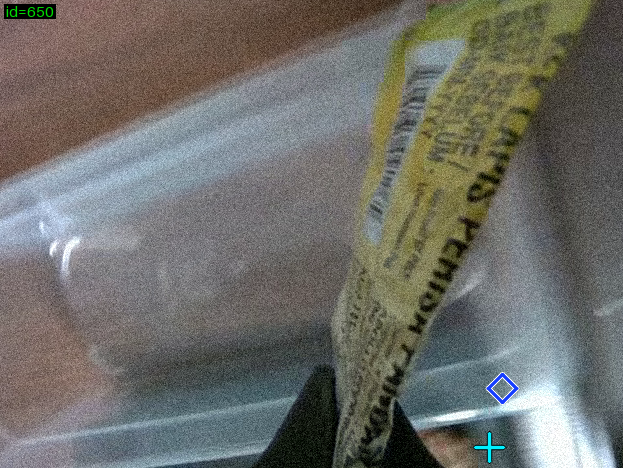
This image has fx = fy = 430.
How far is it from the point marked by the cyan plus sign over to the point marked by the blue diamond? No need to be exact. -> 35 mm.
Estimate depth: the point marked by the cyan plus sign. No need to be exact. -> 226 mm.
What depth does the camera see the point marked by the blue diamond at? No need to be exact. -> 220 mm.
